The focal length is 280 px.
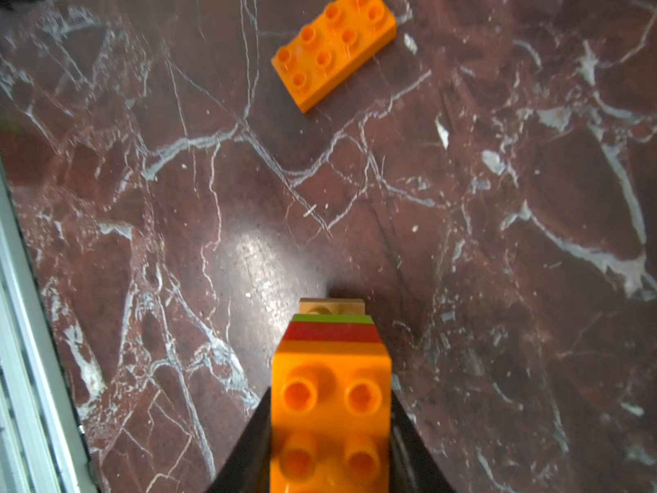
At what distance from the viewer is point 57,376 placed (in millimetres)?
190

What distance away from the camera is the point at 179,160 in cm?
12.9

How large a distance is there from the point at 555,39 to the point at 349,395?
0.12 m

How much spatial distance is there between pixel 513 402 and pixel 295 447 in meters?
0.11

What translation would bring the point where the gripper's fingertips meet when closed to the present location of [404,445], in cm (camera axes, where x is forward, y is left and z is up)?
(-2.7, -1.9, 0.3)

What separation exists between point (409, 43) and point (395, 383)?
13.6 cm

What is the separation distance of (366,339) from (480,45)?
3.96 inches

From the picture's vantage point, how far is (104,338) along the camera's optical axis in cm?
17.2

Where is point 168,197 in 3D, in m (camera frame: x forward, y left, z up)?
(0.135, 0.079, 0.022)

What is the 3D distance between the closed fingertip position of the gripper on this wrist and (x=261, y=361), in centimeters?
6.9

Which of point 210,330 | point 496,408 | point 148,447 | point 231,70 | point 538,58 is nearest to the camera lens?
point 538,58

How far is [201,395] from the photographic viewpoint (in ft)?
0.56

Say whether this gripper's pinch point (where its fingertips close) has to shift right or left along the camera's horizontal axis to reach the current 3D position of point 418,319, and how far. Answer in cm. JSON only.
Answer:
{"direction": "right", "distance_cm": 4.1}

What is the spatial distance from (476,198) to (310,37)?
0.281ft

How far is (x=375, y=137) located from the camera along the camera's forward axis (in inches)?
4.30

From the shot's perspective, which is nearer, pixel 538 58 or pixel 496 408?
pixel 538 58

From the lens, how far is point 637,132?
93 millimetres

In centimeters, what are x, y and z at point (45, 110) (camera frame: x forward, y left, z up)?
(13.4, 13.9, 6.2)

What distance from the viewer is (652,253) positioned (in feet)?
0.34

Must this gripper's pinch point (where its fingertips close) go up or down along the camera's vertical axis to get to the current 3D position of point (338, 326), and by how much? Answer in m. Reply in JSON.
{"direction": "up", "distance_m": 0.023}

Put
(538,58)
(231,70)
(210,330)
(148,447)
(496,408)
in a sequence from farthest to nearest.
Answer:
(148,447)
(210,330)
(496,408)
(231,70)
(538,58)

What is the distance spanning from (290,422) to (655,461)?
0.568ft

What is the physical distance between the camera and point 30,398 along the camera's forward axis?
7.40 inches

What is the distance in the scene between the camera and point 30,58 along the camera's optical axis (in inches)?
5.04

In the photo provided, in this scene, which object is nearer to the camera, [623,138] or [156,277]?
[623,138]

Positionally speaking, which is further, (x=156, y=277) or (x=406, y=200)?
(x=156, y=277)

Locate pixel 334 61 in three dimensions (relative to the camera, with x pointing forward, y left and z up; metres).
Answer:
(0.102, -0.002, 0.064)
